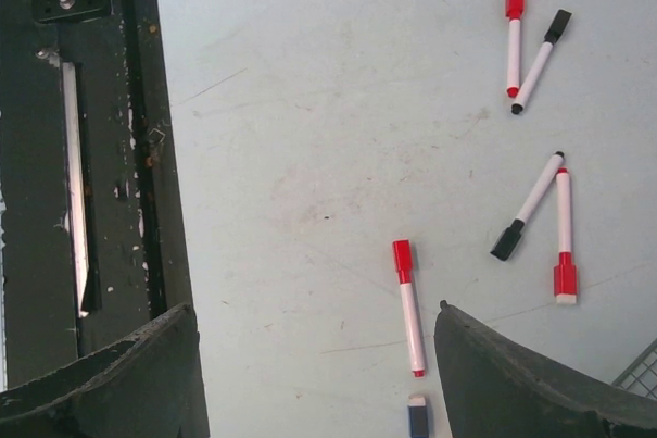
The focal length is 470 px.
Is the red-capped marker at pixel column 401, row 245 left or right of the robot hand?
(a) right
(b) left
a
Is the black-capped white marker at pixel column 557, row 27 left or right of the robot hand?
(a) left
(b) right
b
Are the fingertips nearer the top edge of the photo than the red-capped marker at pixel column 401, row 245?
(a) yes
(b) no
b
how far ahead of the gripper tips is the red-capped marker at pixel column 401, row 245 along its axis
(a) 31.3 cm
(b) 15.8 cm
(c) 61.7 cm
b
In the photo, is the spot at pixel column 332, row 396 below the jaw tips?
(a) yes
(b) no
a
